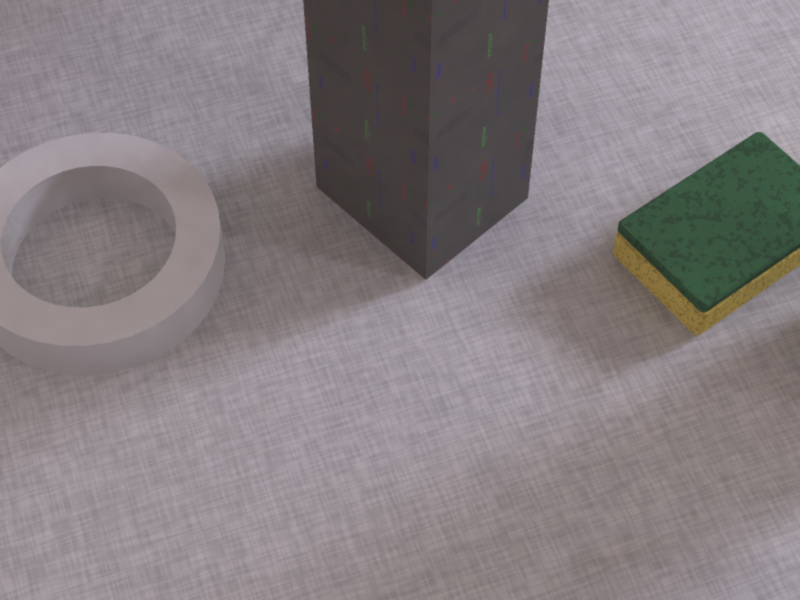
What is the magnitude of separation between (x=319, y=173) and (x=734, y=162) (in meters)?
0.187

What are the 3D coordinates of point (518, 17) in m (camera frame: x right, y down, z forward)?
(0.046, -0.110, 0.639)

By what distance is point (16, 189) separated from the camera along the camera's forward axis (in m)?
0.731

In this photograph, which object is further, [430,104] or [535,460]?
[535,460]

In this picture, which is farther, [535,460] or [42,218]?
[42,218]

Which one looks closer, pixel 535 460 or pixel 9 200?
pixel 535 460

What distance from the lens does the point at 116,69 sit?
80.1 centimetres

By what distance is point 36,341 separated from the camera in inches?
27.05

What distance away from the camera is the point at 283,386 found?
0.703 m

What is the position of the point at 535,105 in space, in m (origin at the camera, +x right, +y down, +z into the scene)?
(0.058, -0.083, 0.700)

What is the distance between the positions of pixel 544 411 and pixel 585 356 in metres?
0.033

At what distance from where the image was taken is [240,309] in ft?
2.376

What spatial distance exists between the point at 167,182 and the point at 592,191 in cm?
19.4

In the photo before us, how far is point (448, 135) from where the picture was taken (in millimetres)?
659

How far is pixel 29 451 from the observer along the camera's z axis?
685 millimetres

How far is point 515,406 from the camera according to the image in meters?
0.697

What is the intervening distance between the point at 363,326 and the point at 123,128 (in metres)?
0.160
